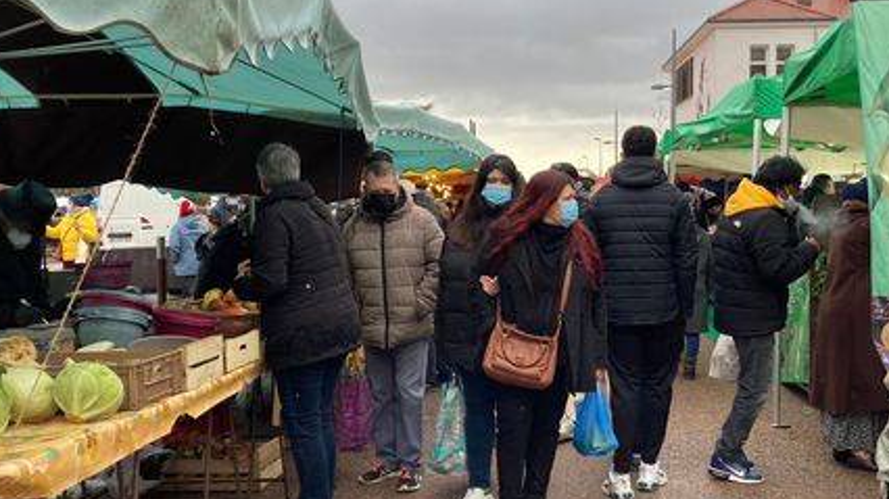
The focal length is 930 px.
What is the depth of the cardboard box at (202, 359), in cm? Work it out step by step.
Endpoints: (198, 338), (198, 388)
Actual size ≈ 20.0 cm
Apparent size = 388 - 338 = 50 px
Depth = focal length · actual size / apparent size = 930 · 20.0 / 50 = 372.0 cm
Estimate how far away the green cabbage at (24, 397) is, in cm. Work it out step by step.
Endpoints: (27, 365), (27, 423)
Actual size ≈ 18.4 cm
Apparent size = 423 - 365 = 58 px
Depth = focal length · actual size / apparent size = 930 · 18.4 / 58 = 295.0 cm
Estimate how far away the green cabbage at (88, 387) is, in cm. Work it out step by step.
Endpoints: (52, 391), (124, 391)
Actual size ≈ 22.9 cm
Apparent size = 124 - 52 = 72 px
Depth = focal length · actual size / apparent size = 930 · 22.9 / 72 = 295.8 cm
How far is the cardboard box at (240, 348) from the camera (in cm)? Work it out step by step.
Endpoints: (258, 330), (225, 372)
Actual size ≈ 24.2 cm
Apparent size = √((258 - 225)² + (372 - 330)²) = 53 px
Depth = focal length · actual size / apparent size = 930 · 24.2 / 53 = 424.6 cm
